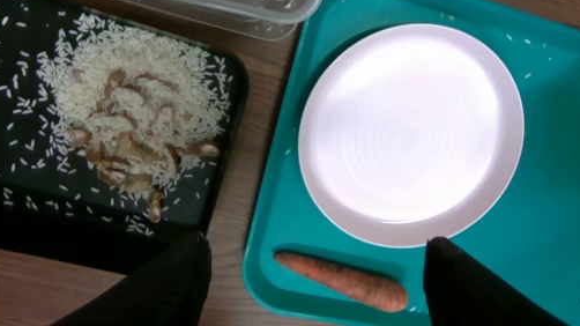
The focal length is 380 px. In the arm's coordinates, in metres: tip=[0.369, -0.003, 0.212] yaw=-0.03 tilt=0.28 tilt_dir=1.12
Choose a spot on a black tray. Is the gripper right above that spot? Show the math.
Black tray: pixel (80, 239)
Where the gripper would land: (287, 108)
Offset right in the image ≈ -0.174 m
Offset up in the image ≈ -0.111 m
Image right, in the arm's axes = (cos(yaw), sin(yaw)) = (cos(-0.03), sin(-0.03)) = (1.000, -0.030)
Image up, in the arm's axes = (-sin(yaw), cos(yaw)) = (0.030, 1.000)
Move = offset right × image right + offset up × image up = -0.174 × (1.000, -0.030) + (-0.111) × (0.030, 1.000) = (-0.177, -0.106) m
Target = tip + move = (0.369, -0.003) + (-0.177, -0.106) = (0.192, -0.109) m
Length of the move = √((-0.177)² + (-0.106)²) = 0.206 m
Lined up (within 0.02 m)? 0.206 ≥ 0.02, so no
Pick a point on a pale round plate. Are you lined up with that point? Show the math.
Pale round plate: pixel (411, 125)
Where the gripper would land: (287, 108)
Offset right in the image ≈ 0.103 m
Offset up in the image ≈ -0.016 m
Image right, in the arm's axes = (cos(yaw), sin(yaw)) = (cos(-0.03), sin(-0.03)) = (1.000, -0.030)
Image up, in the arm's axes = (-sin(yaw), cos(yaw)) = (0.030, 1.000)
Move = offset right × image right + offset up × image up = 0.103 × (1.000, -0.030) + (-0.016) × (0.030, 1.000) = (0.103, -0.019) m
Target = tip + move = (0.369, -0.003) + (0.103, -0.019) = (0.472, -0.022) m
Length of the move = √(0.103² + (-0.019)²) = 0.105 m
Lined up (within 0.02 m)? 0.105 ≥ 0.02, so no
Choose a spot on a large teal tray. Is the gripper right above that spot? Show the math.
Large teal tray: pixel (575, 238)
Where the gripper would land: (287, 108)
Offset right in the image ≈ 0.278 m
Offset up in the image ≈ -0.134 m
Image right, in the arm's axes = (cos(yaw), sin(yaw)) = (cos(-0.03), sin(-0.03)) = (1.000, -0.030)
Image up, in the arm's axes = (-sin(yaw), cos(yaw)) = (0.030, 1.000)
Move = offset right × image right + offset up × image up = 0.278 × (1.000, -0.030) + (-0.134) × (0.030, 1.000) = (0.274, -0.142) m
Target = tip + move = (0.369, -0.003) + (0.274, -0.142) = (0.643, -0.145) m
Length of the move = √(0.274² + (-0.142)²) = 0.309 m
Lined up (within 0.02 m)? 0.309 ≥ 0.02, so no
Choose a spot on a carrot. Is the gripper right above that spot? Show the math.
Carrot: pixel (376, 290)
Where the gripper would land: (287, 108)
Offset right in the image ≈ 0.075 m
Offset up in the image ≈ -0.161 m
Image right, in the arm's axes = (cos(yaw), sin(yaw)) = (cos(-0.03), sin(-0.03)) = (1.000, -0.030)
Image up, in the arm's axes = (-sin(yaw), cos(yaw)) = (0.030, 1.000)
Move = offset right × image right + offset up × image up = 0.075 × (1.000, -0.030) + (-0.161) × (0.030, 1.000) = (0.070, -0.163) m
Target = tip + move = (0.369, -0.003) + (0.070, -0.163) = (0.439, -0.166) m
Length of the move = √(0.070² + (-0.163)²) = 0.177 m
Lined up (within 0.02 m)? 0.177 ≥ 0.02, so no
